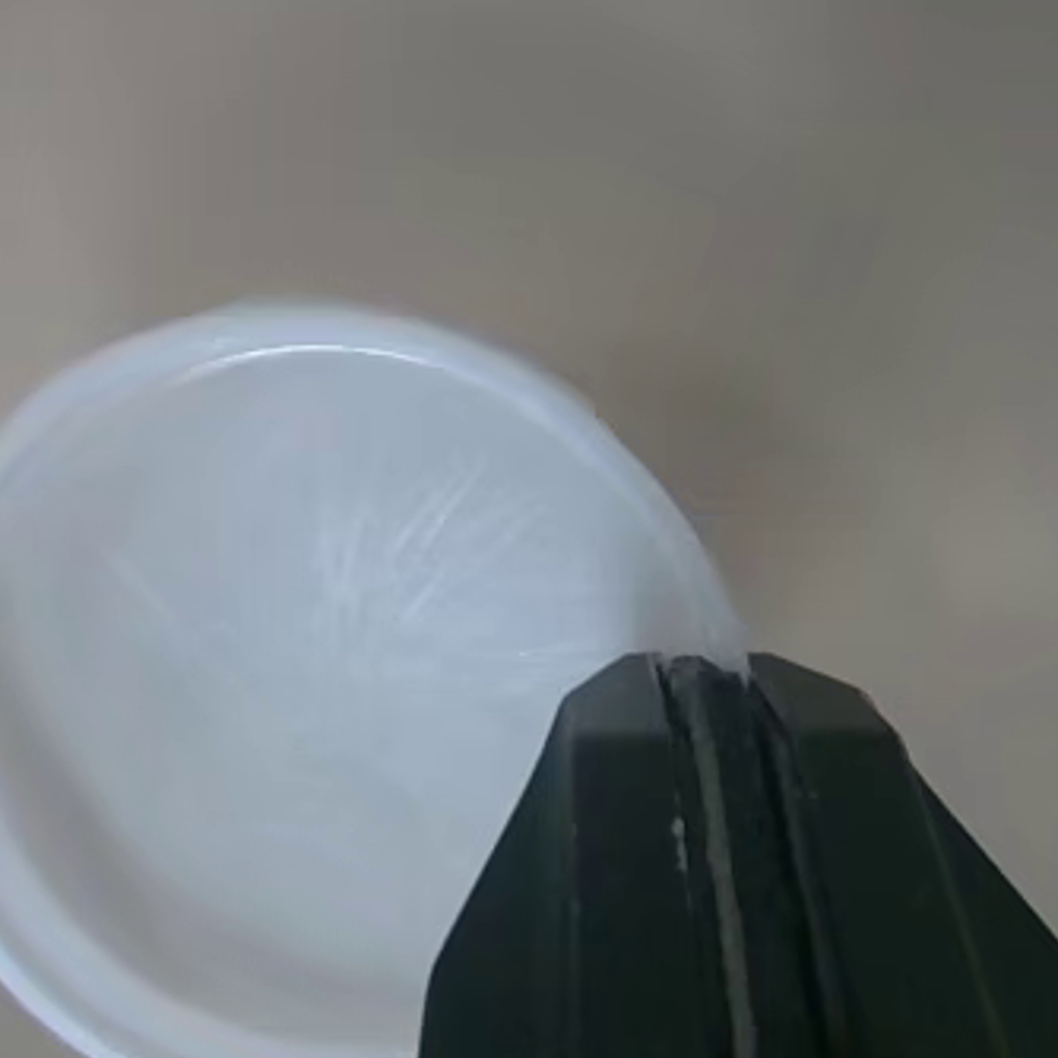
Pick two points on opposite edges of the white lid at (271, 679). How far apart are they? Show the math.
True size ≈ 6.7 cm
Endpoints: (32, 1012), (506, 354)
Size in pixels = √((506 - 32)² + (1012 - 354)²) = 811 px
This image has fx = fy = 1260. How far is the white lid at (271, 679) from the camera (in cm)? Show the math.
Depth = focal length × true size / size in pixels = 1260 × 6.7 / 811 = 10.4 cm
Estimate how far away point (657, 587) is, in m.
0.101
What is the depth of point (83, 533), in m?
0.107
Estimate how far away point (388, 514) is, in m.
0.107
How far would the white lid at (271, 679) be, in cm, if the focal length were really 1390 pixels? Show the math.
Depth = focal length × true size / size in pixels = 1390 × 6.7 / 811 = 11.5 cm
